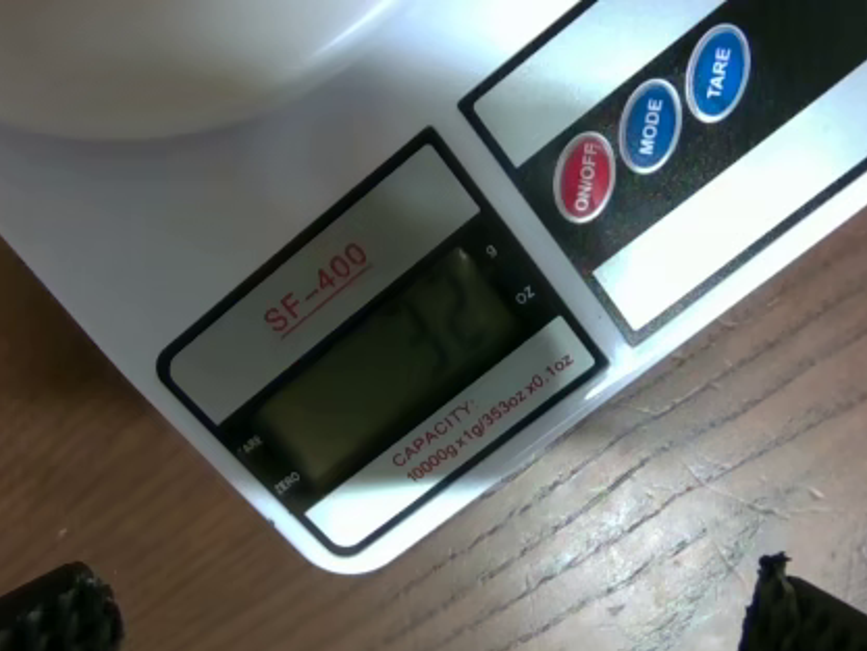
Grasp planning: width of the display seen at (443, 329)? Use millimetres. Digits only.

21

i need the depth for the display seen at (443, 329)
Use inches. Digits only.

5.1

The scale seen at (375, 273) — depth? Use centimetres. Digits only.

12.4

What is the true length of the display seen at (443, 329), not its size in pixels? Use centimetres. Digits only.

5.1

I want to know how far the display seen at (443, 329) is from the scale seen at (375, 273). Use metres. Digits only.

0.017

